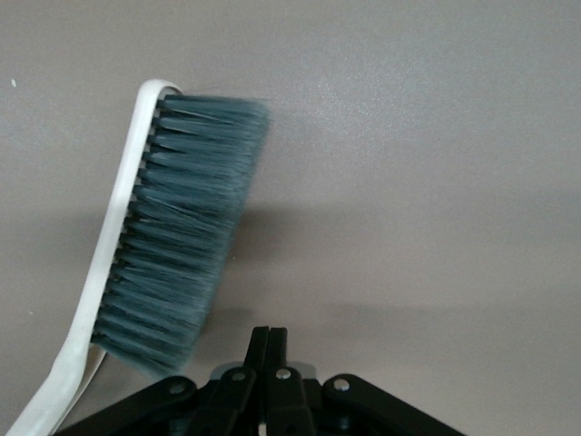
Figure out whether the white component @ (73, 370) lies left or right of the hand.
left
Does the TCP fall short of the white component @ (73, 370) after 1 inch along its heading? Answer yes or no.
no
